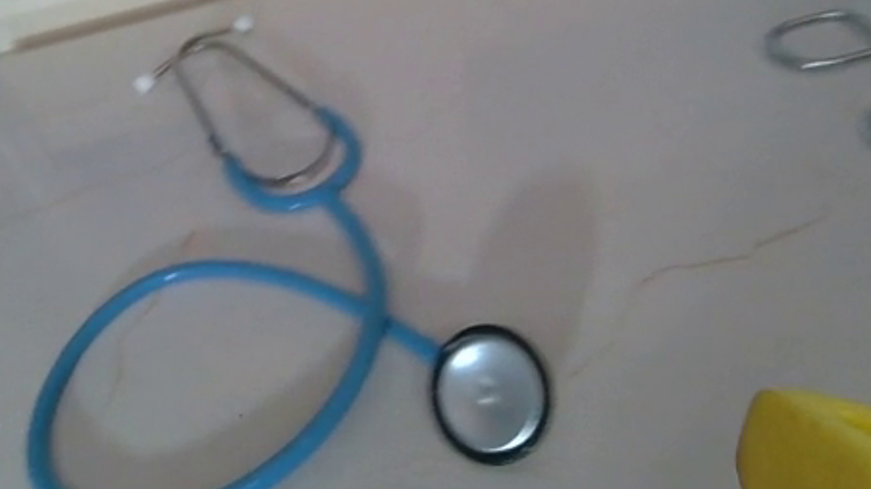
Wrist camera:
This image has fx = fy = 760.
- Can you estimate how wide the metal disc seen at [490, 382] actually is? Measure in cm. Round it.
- 4 cm
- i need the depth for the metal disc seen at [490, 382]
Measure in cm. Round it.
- 26 cm
